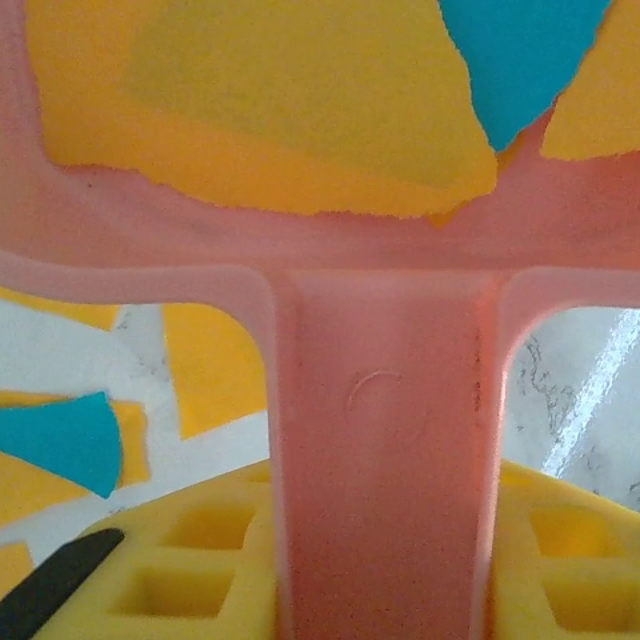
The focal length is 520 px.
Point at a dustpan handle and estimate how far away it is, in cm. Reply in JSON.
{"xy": [387, 390], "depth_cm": 5.9}
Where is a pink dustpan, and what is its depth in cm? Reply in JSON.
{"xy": [387, 323], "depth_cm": 5.8}
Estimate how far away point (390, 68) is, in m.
0.082
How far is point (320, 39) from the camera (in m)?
0.082
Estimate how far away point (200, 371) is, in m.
0.187
